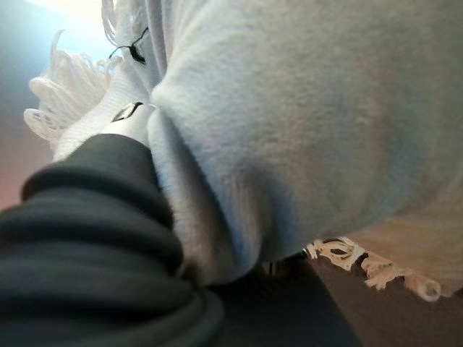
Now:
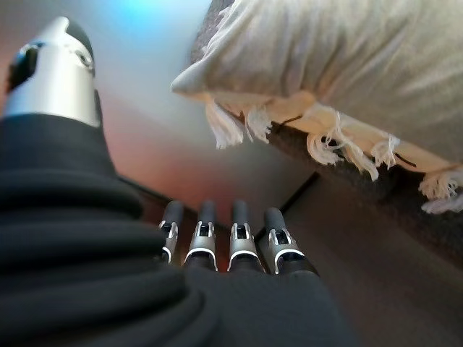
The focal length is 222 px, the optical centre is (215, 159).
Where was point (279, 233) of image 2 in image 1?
on the gripper
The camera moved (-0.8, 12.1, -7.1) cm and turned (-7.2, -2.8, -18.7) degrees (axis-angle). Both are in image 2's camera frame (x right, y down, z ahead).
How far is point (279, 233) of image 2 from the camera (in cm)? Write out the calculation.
Same point in image 1: it moves with the camera, so can't triangulate
Estimated depth ≈ 12.5 cm
